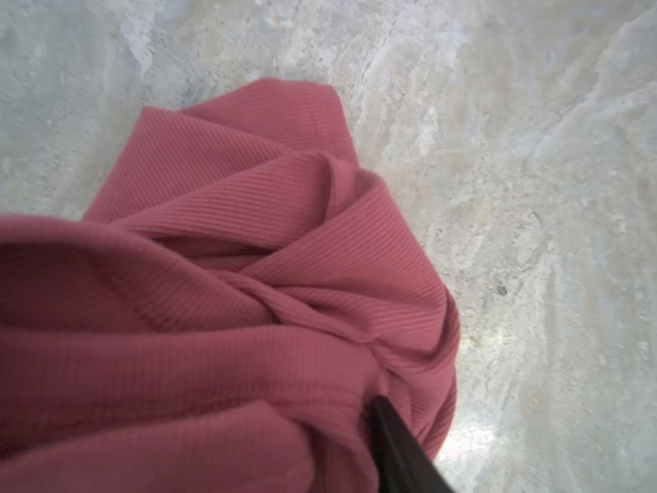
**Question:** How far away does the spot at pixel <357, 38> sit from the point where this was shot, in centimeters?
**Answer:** 13.2 centimeters

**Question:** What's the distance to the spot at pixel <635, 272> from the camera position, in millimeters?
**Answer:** 151 millimeters

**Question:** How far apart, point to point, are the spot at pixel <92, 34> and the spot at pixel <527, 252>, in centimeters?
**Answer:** 22.5 centimeters

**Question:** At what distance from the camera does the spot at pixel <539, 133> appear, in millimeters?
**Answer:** 144 millimeters

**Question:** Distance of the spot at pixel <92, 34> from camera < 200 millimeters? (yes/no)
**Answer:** yes

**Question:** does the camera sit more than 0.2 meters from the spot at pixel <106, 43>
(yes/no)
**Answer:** no

